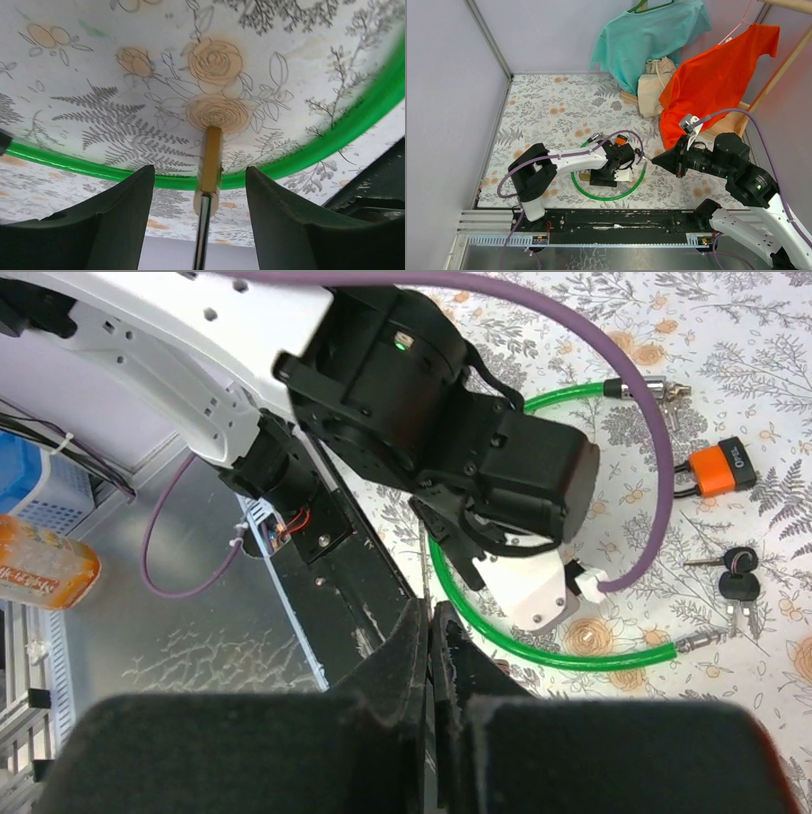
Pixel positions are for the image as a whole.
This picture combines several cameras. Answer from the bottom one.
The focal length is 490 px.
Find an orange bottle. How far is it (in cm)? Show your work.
Position in the image: (19, 575)
Opposite edges: (14, 602), (35, 526)
Size in pixels = sqrt((35 - 14)^2 + (602 - 526)^2) = 79 px
True size: about 10.7 cm
Distance from the camera = focal length * true size / size in pixels = 490 * 10.7 / 79 = 66.4 cm
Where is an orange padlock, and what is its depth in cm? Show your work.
Position in the image: (727, 466)
Opposite edges: (707, 448), (717, 495)
Size in pixels = sqrt((717 - 707)^2 + (495 - 448)^2) = 48 px
True size: about 4.3 cm
Distance from the camera = focal length * true size / size in pixels = 490 * 4.3 / 48 = 43.9 cm
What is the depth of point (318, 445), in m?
0.65
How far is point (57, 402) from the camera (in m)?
0.68
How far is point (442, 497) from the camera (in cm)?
28.3
